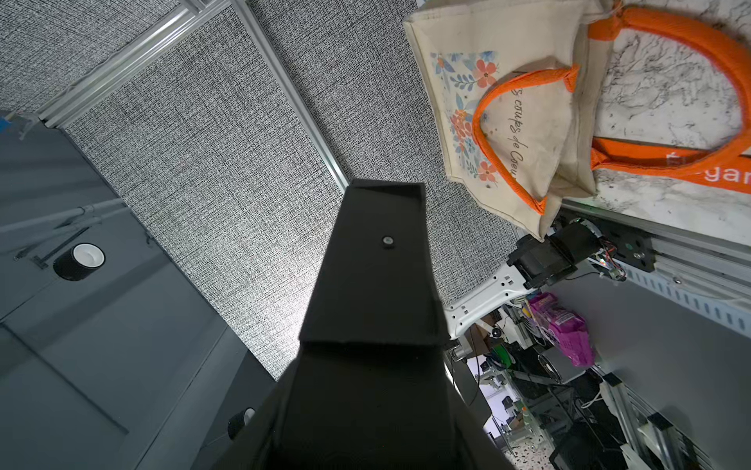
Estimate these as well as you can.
[request] Are my fingertips within 26 in of the canvas bag @ (536,134)? Write 1 for yes and 0 for no.
[reply] 1
